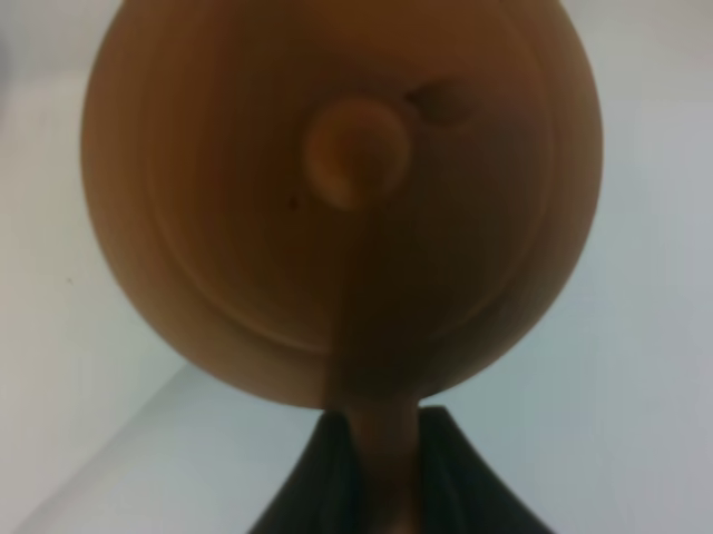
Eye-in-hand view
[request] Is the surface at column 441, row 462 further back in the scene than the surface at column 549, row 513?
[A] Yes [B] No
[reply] B
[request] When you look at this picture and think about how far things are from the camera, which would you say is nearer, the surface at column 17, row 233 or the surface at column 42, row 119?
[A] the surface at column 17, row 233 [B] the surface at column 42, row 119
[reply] B
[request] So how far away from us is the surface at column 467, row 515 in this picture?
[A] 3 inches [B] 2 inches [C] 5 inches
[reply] A
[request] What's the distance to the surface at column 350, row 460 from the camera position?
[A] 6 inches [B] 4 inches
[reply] B
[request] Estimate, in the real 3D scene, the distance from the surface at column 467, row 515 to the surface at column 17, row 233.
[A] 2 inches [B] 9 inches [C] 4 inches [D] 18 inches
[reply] B
